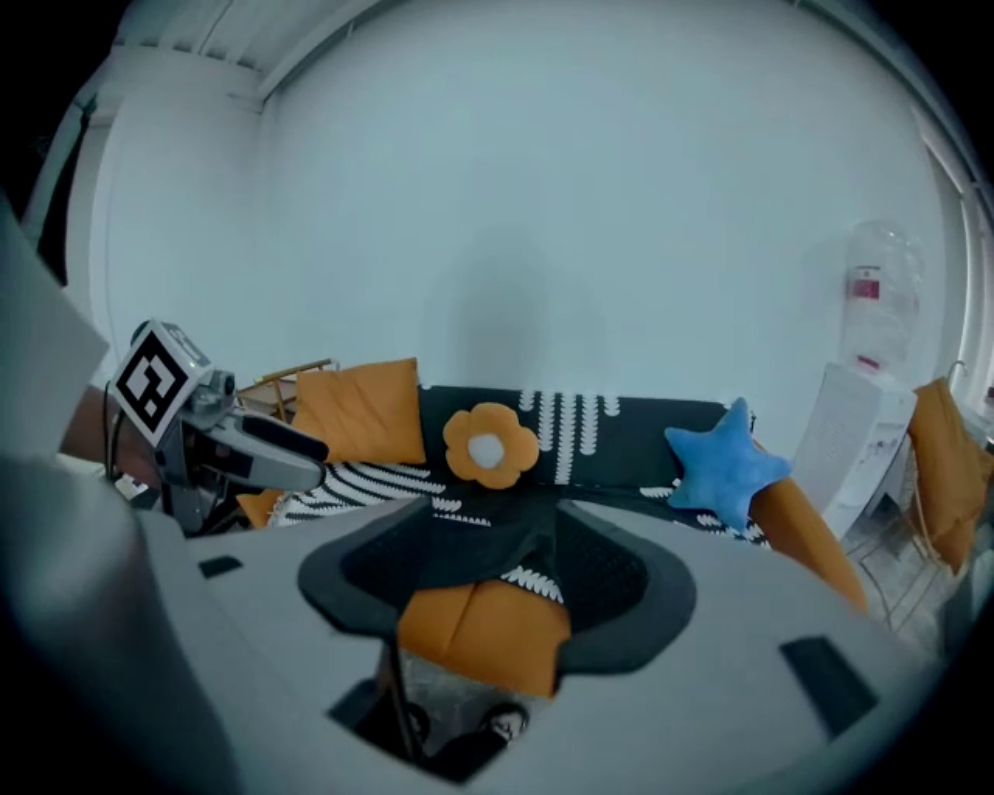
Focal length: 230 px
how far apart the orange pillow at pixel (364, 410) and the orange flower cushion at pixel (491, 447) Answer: roughly 47.5 centimetres
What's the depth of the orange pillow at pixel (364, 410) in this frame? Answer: Close to 77.0 centimetres.
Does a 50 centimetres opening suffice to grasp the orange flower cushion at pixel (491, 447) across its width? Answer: yes
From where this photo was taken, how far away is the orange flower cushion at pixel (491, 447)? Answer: About 71.9 centimetres from the camera.
